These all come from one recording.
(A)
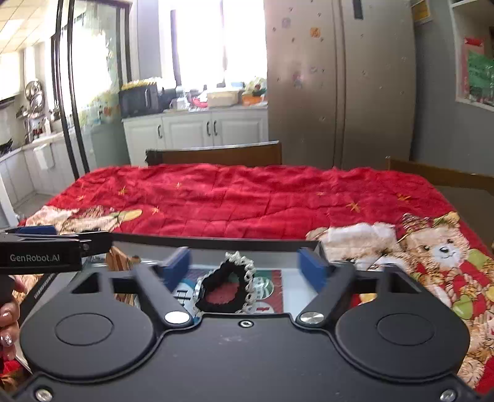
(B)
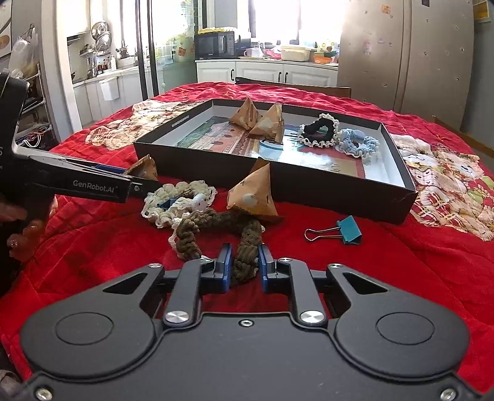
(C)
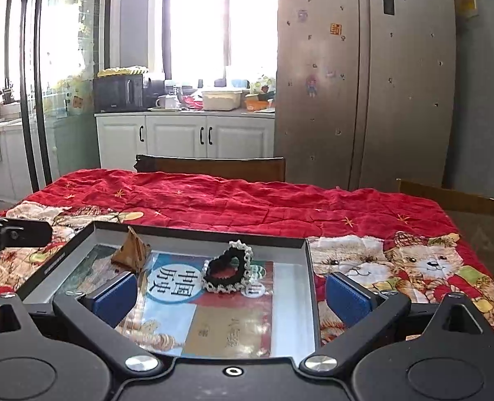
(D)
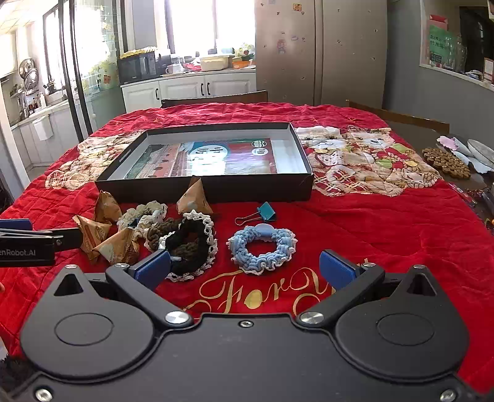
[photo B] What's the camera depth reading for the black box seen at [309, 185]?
20.6 centimetres.
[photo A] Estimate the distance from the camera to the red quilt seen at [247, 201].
39.7 centimetres.
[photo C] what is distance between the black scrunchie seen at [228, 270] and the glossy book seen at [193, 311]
8.0 centimetres.
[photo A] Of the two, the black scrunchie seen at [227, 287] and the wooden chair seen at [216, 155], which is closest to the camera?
The black scrunchie.
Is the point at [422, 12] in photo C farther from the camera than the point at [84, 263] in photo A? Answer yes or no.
Yes.
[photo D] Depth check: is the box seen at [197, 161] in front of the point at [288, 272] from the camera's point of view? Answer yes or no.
No.
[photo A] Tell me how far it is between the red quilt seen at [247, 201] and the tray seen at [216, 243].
15.5 centimetres.
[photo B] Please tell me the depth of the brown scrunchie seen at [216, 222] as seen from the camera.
17.7 centimetres.
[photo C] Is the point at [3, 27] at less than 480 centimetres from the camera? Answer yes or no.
Yes.
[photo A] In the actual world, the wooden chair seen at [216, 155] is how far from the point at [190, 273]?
50.6 centimetres.
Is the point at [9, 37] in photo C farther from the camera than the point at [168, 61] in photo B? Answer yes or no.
Yes.
